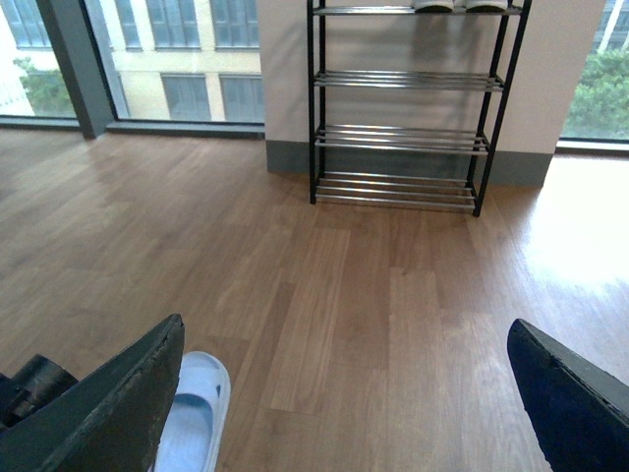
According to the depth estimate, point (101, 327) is 79.0 centimetres from the camera.
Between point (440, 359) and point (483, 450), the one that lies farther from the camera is point (440, 359).
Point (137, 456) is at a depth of 7.7 centimetres.
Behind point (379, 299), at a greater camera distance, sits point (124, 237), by 22.7 centimetres.
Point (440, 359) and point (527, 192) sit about 85.7 centimetres from each other.
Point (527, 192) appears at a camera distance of 131.0 centimetres.
